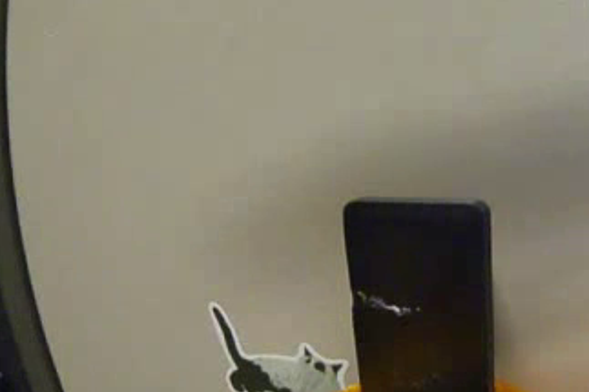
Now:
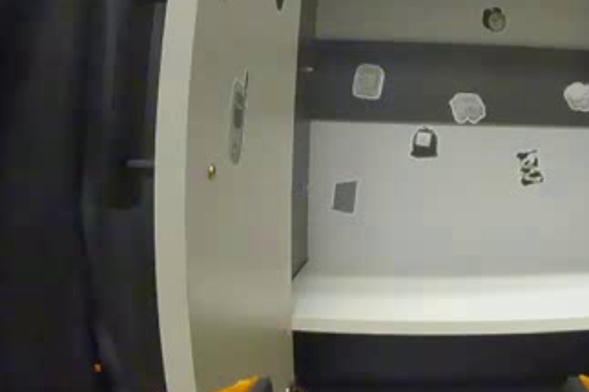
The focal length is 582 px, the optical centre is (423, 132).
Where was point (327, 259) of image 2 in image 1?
hidden
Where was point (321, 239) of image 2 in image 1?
hidden
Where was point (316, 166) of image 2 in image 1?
hidden
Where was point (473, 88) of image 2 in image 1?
hidden
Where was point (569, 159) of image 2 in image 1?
hidden
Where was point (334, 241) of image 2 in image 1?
hidden
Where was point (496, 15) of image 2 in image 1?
hidden
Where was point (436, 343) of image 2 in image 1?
out of view
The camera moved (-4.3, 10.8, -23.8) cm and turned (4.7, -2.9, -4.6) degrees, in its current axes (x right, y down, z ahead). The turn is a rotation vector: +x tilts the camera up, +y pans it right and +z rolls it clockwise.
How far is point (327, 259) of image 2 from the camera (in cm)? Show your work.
In image 1: hidden, so can't triangulate
Depth by eye: about 77.2 cm
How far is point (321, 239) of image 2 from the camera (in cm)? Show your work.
In image 1: hidden, so can't triangulate
Depth by eye: about 77.3 cm
